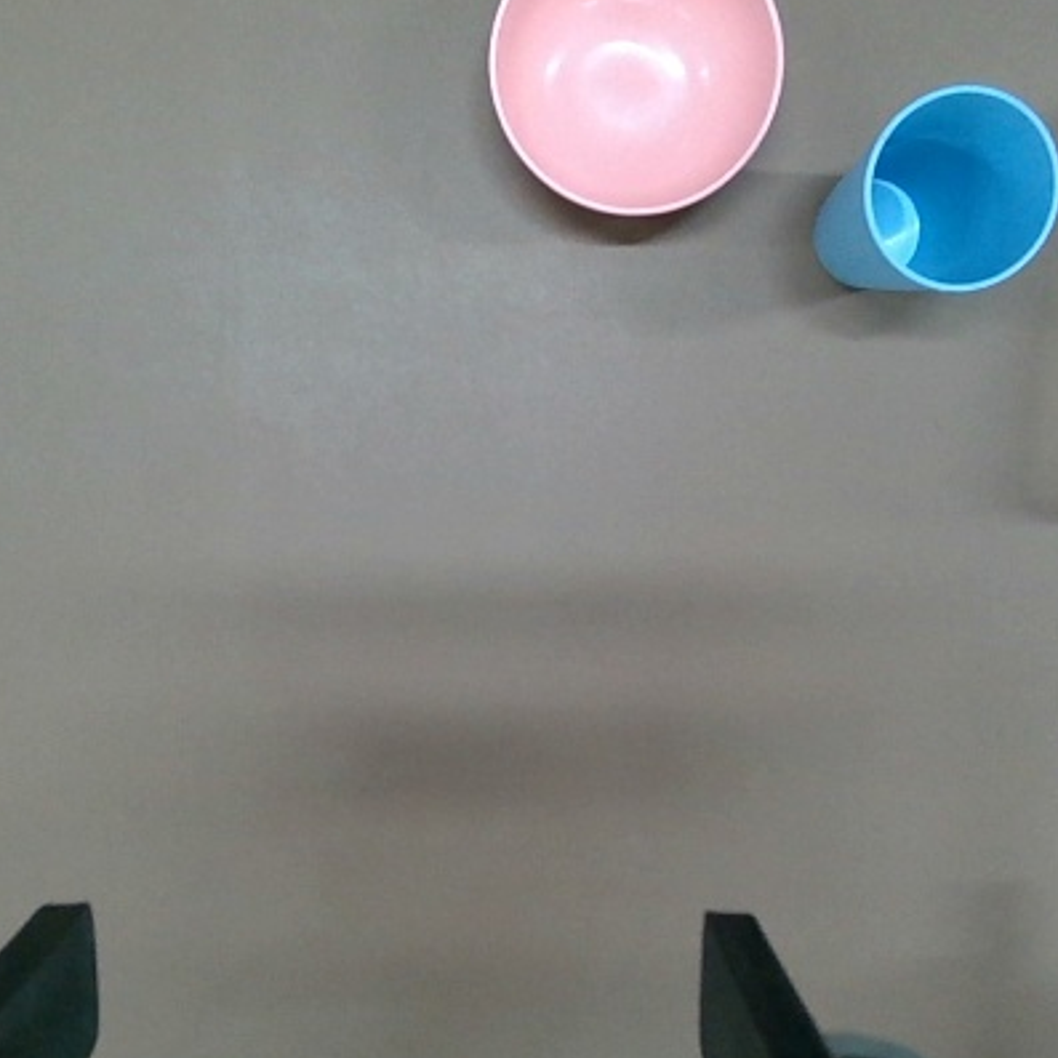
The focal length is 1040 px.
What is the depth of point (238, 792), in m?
0.568
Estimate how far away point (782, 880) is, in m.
0.577
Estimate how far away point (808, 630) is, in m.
0.558
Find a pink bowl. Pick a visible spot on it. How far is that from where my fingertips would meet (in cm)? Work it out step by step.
Where the fingertips would meet: pixel (408, 934), depth: about 16.4 cm
Pink bowl: pixel (638, 35), depth: about 50.0 cm
Ahead = object depth - fingertip depth = 50.0 - 16.4 = 33.6 cm
Right of the fingertips: about 9.0 cm
Down from the fingertips: about -31.5 cm
Total distance = sqrt(ahead^2 + right^2 + down^2) = sqrt(33.6^2 + 9.0^2 + (-31.5)^2) = 46.9 cm
